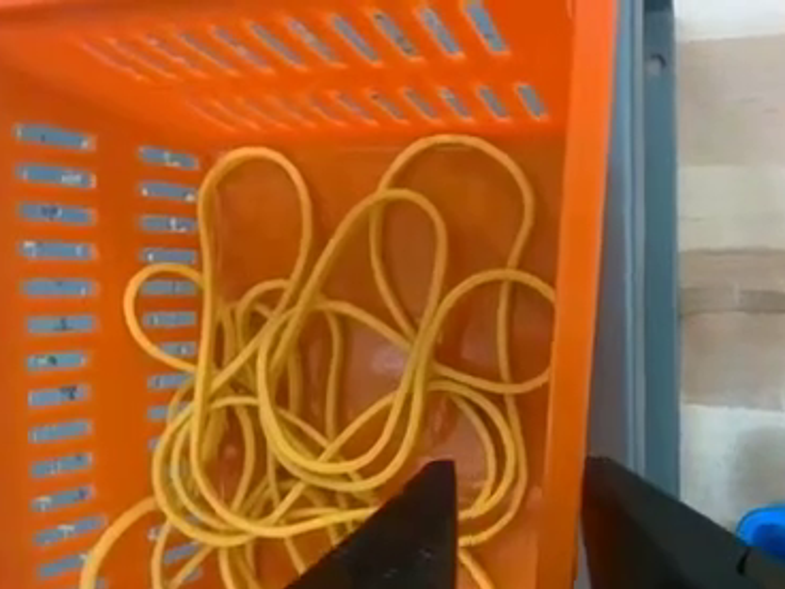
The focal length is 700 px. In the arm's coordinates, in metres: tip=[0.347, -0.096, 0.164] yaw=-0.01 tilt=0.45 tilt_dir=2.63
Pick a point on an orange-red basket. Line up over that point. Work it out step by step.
Orange-red basket: at (94, 94)
Where the gripper would land: (670, 368)
Gap right in the image: about -0.113 m
Gap up in the image: about 0.076 m
Image right, in the arm's axes = (cos(yaw), sin(yaw)) = (cos(-0.01), sin(-0.01)) = (1.000, -0.010)
Image up, in the arm's axes = (-sin(yaw), cos(yaw)) = (0.010, 1.000)
Move = gap right * image right + gap up * image up = -0.113 * (1.000, -0.010) + 0.076 * (0.010, 1.000) = (-0.112, 0.077) m
New position = tip + move = (0.347, -0.096) + (-0.112, 0.077) = (0.235, -0.019) m
Length of the move = sqrt((-0.112)^2 + 0.077^2) = 0.136 m
Lined up to begin with (within 0.02 m)? 0.136 >= 0.02, so no
